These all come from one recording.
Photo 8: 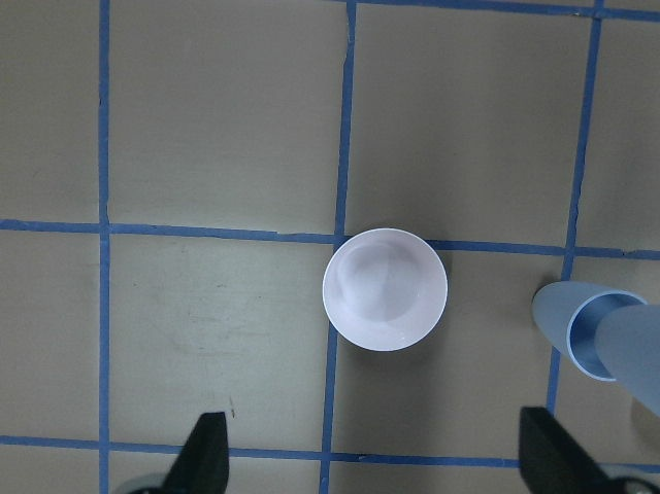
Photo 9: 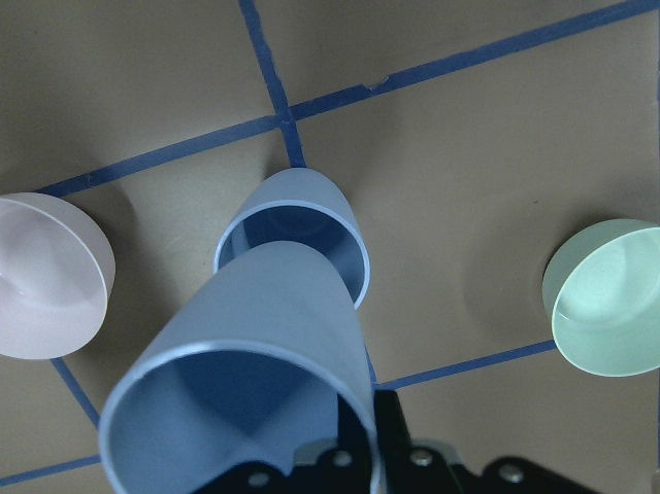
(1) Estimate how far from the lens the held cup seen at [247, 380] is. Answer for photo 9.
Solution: 21.1 cm
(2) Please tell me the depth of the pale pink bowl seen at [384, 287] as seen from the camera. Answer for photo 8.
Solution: 49.9 cm
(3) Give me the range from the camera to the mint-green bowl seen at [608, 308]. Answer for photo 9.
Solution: 37.6 cm
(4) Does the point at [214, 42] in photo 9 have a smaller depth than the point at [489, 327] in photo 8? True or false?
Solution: true
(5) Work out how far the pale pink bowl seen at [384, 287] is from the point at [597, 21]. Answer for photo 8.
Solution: 34.1 cm
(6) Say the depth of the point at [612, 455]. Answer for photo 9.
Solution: 44.6 cm
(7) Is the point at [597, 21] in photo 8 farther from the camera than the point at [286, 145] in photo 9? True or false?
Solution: true
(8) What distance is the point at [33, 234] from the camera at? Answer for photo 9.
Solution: 33.6 cm
